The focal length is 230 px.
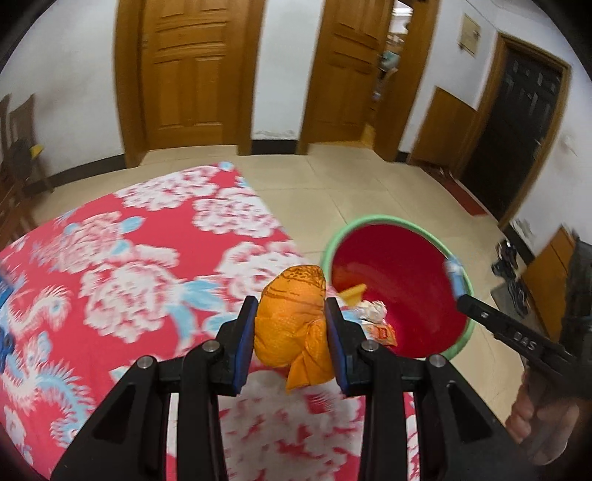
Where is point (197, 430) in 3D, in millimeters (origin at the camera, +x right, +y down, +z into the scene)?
(-25, 48, 40)

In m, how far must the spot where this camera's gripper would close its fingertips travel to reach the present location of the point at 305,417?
0.099

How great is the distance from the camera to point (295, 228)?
1105 millimetres

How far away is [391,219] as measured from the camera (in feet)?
1.144

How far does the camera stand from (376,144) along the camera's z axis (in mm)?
2026

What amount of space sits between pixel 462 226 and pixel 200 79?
7.435 ft

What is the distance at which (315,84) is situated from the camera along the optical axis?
4.214 feet

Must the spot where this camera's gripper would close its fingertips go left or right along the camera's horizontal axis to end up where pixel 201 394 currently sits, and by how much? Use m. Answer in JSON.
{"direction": "left", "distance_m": 0.027}

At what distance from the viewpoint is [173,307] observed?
0.188m

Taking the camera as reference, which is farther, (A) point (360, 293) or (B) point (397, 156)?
(B) point (397, 156)

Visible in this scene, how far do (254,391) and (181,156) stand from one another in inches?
69.24

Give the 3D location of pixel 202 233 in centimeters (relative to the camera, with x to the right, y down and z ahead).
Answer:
(-10.9, -1.3, 25.7)

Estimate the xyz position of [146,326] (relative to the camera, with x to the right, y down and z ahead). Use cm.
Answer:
(-13.5, 7.5, 16.8)

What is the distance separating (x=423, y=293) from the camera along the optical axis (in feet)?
1.254

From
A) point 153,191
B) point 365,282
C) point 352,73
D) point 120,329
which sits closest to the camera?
point 120,329

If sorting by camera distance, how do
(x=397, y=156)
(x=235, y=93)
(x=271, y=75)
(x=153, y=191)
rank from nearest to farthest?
(x=153, y=191), (x=271, y=75), (x=235, y=93), (x=397, y=156)

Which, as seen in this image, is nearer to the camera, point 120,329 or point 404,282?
point 120,329

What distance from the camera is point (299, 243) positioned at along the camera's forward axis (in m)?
1.041

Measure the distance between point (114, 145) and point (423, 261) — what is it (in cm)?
191.2

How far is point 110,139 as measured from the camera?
1119mm

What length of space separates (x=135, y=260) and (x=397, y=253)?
413mm

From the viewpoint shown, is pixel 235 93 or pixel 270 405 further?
pixel 235 93

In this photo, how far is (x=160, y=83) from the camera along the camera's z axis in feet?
3.797

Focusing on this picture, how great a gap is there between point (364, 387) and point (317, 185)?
1.412 metres

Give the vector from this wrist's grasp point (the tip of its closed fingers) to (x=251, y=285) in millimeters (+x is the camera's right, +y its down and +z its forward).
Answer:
(-41, 5, 87)

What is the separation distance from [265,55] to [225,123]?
645 millimetres

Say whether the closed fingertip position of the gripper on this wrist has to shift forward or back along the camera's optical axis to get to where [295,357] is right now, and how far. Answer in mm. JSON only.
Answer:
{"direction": "back", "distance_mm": 27}
